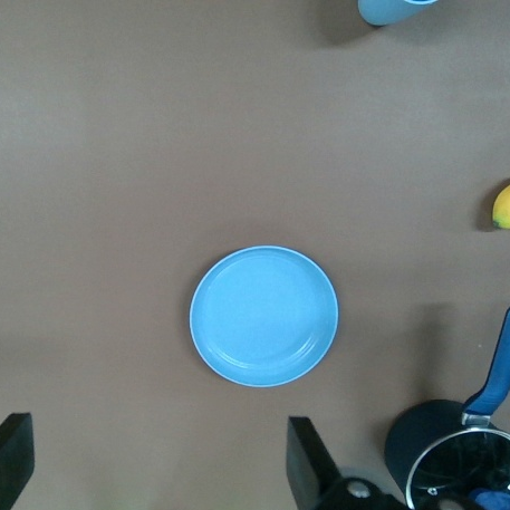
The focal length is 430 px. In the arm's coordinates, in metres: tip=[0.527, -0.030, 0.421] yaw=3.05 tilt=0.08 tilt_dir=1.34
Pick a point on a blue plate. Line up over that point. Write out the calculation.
Blue plate: at (265, 306)
Spot straight below the gripper: (184, 252)
Gap right in the picture ≈ 0.109 m
Gap up in the picture ≈ -0.074 m
Picture right, in the arm's axes = (cos(yaw), sin(yaw)) = (cos(3.05), sin(3.05)) = (-0.996, 0.091)
Picture up, in the arm's axes = (-sin(yaw), cos(yaw)) = (-0.091, -0.996)
Move = gap right * picture right + gap up * picture up = 0.109 * (-0.996, 0.091) + (-0.074) * (-0.091, -0.996) = (-0.102, 0.084) m
New position = tip + move = (0.527, -0.030) + (-0.102, 0.084) = (0.425, 0.054) m
Distance to move = sqrt((-0.102)^2 + 0.084^2) = 0.132 m
Lined up before moving (within 0.02 m)? 0.132 >= 0.02, so no
